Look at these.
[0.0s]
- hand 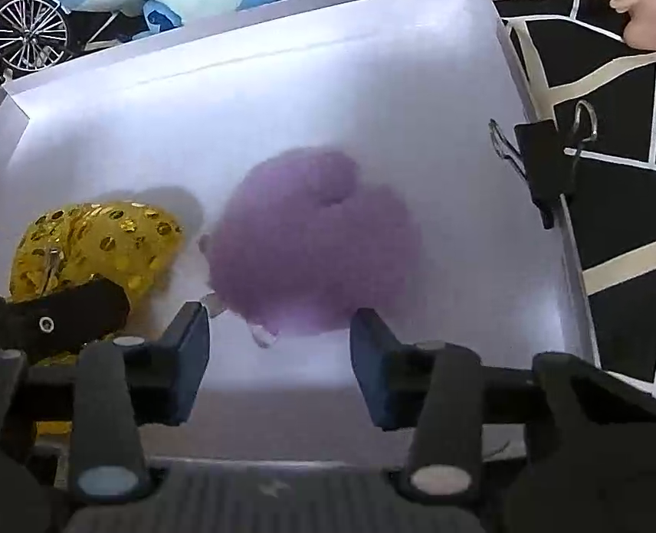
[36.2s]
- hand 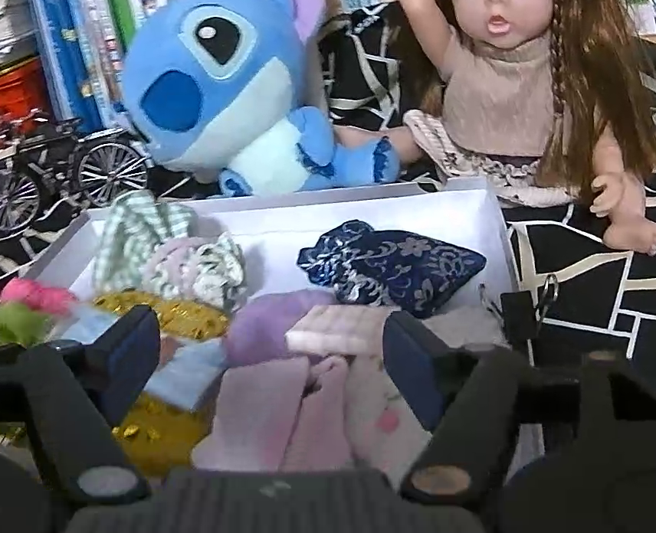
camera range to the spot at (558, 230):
35.2 cm
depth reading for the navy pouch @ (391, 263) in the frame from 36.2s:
30.1 cm
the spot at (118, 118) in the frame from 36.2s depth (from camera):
45.9 cm
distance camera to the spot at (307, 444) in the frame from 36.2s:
19.8 cm
